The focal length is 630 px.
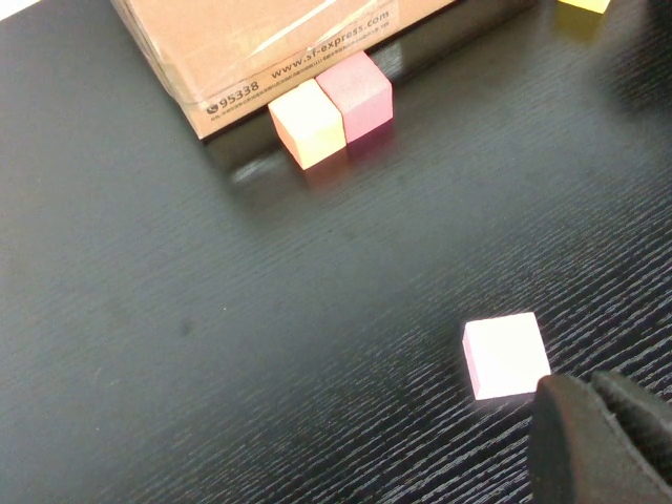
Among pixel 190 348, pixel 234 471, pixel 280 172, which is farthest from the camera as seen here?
pixel 280 172

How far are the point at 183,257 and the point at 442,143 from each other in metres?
0.19

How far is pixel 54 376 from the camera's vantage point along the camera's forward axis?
0.39 meters

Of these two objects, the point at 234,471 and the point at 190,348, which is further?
the point at 190,348

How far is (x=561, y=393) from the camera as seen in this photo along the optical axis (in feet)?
0.33

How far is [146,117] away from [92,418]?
0.22 metres

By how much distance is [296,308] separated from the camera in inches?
15.45

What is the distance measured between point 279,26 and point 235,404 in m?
0.23

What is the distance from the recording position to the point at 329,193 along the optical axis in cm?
42.6

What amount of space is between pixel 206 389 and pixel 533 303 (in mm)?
200

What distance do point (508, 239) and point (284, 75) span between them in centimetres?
19.0

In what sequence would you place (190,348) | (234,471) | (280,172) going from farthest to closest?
1. (280,172)
2. (190,348)
3. (234,471)

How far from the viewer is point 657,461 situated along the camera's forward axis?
88mm

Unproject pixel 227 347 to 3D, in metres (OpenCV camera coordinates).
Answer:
(-0.064, 0.053, 0.387)

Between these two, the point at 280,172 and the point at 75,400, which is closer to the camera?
the point at 75,400

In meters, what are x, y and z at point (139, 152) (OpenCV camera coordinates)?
(-0.139, -0.078, 0.461)

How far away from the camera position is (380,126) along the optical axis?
0.45 m

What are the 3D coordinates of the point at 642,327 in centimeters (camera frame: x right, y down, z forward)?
(17.5, 3.8, 36.2)

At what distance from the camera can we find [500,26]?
18.55 inches

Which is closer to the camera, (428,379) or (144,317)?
(428,379)

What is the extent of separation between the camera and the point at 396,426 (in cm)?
35.4

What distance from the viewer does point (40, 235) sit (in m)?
0.44

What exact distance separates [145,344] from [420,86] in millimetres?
259
